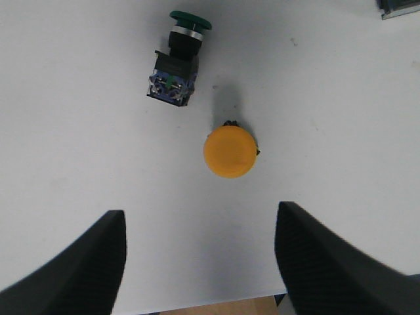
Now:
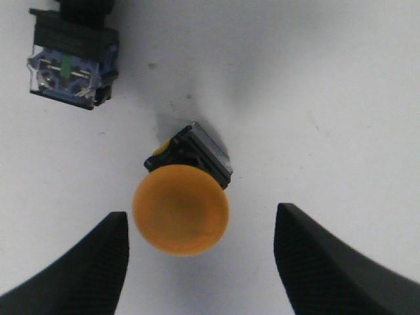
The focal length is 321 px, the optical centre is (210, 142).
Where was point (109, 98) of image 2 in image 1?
[186, 104]
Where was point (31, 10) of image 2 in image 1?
[155, 51]
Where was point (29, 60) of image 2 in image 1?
[150, 77]
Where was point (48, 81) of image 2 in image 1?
[157, 89]
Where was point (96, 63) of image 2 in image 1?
[186, 81]
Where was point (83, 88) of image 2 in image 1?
[176, 94]
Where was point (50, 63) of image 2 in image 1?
[160, 79]
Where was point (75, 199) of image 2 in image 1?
[157, 169]
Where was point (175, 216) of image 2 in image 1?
[227, 152]
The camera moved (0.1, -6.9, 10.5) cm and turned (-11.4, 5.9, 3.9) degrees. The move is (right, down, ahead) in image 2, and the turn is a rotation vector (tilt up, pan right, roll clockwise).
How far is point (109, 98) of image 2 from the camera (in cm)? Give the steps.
In image 1: (186, 104)
Lens distortion: small
With the camera's turn undone = (186, 104) rotated by (11.4, -5.9, -3.9) degrees = (145, 39)
Disparity in y = 39 - 98 = -59 px
Pixels from centre = 39 - 142 = -103 px
Depth = (focal length * move down - pixels from centre * move ahead) / disparity = (321 * (-6.9) - (-103) * 10.5) / (-59) = (-2214.9 - (-1081.5)) / (-59) = -1133.4 / (-59) = 19.2 cm
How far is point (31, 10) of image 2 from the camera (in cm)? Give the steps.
In image 1: (155, 51)
Lens distortion: small
With the camera's turn undone = (155, 51) rotated by (11.4, -5.9, -3.9) degrees = (105, -21)
Disparity in x = 105 - 31 = 74 px
Pixels from centre = 105 - 210 = -105 px
Depth = (focal length * move right - pixels from centre * move ahead) / disparity = (321 * 0.1 - (-105) * 10.5) / 74 = (32.1 - (-1102.5)) / 74 = 1134.6 / 74 = 15.3 cm
